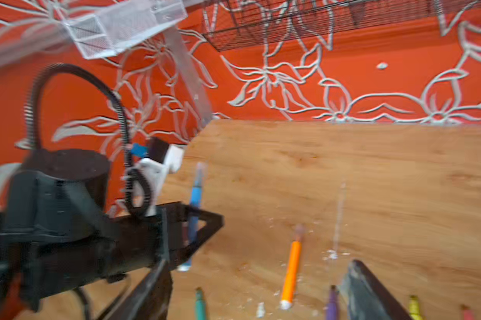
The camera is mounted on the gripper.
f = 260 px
If a perception system reported the purple pen near 332,311's side relative to the gripper in the camera view with left and right swapped by a bug, which side would it report, left or right?
Left.
Is the gripper's horizontal pixel coordinate smaller or larger than the purple pen near 332,311's, when x is measured from the right edge of the camera image?
Larger.
